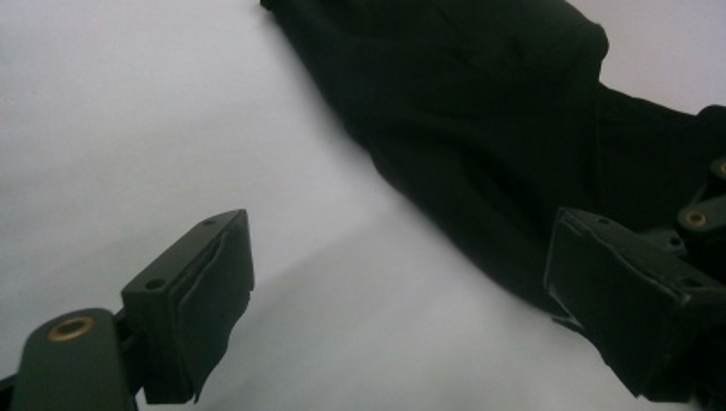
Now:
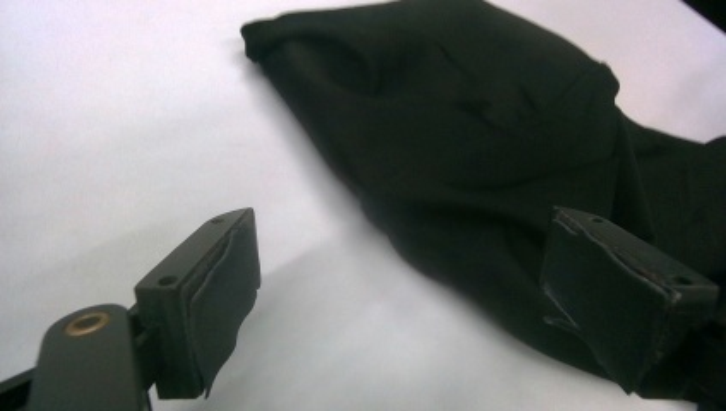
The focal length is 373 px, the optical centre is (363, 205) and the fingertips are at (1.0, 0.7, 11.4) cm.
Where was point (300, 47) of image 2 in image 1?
[308, 1]
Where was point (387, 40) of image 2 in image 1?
[387, 1]
